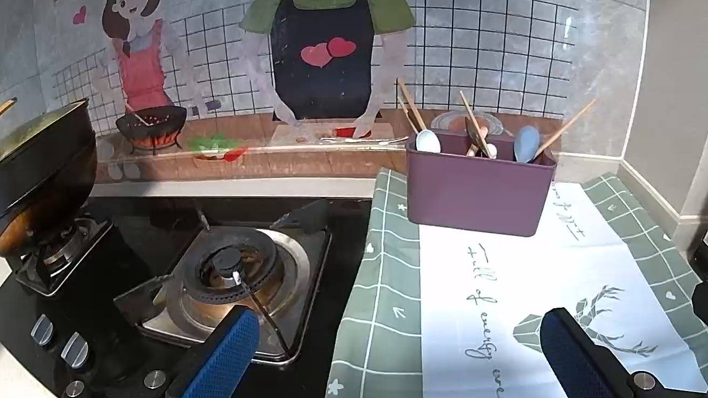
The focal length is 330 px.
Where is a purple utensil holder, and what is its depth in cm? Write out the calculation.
Position in the image: (452, 191)
Edge pixels: (407, 174), (548, 189)
Apparent span = √((548 - 407)² + (189 - 174)²) = 142 px
Physical span ≈ 18.0 cm
Distance = focal length × physical span / apparent span = 330 × 18.0 / 142 = 41.8 cm
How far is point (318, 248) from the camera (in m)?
0.39
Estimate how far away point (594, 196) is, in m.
0.51
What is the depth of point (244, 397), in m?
0.23
